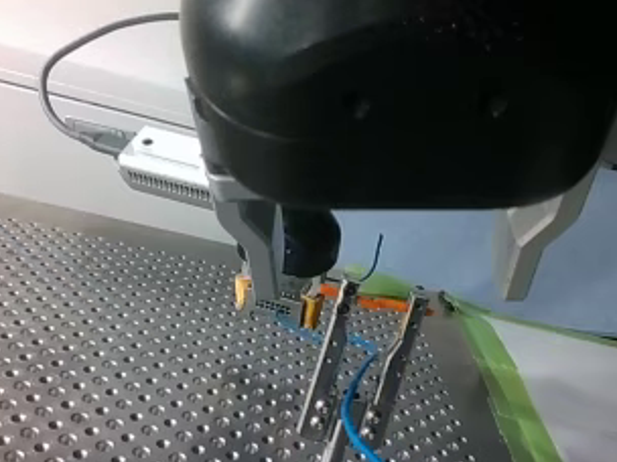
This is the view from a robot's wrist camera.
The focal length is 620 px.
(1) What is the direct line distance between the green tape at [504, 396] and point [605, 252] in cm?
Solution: 47.5 centimeters
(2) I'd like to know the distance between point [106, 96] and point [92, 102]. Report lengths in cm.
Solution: 2.7 centimeters
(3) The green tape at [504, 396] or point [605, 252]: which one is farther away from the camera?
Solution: point [605, 252]
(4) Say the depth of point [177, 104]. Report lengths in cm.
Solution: 114.7 centimeters
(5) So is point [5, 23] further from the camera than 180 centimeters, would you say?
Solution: no
